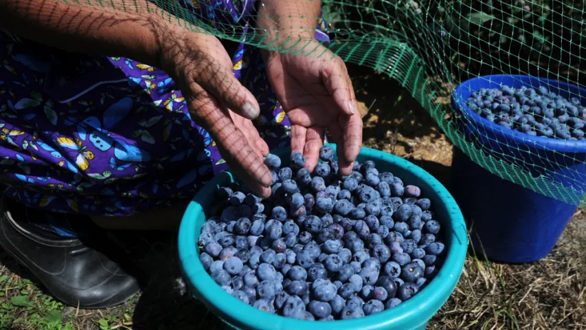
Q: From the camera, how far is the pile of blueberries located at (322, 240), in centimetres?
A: 84.9 cm.
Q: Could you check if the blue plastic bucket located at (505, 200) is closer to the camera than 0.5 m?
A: No.
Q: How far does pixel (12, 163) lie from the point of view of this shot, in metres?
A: 0.955 m.
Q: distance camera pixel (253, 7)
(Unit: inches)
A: 40.0 in.
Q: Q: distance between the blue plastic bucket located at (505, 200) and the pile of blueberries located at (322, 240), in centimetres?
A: 33.1 cm.
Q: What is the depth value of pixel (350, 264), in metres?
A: 0.818 m.
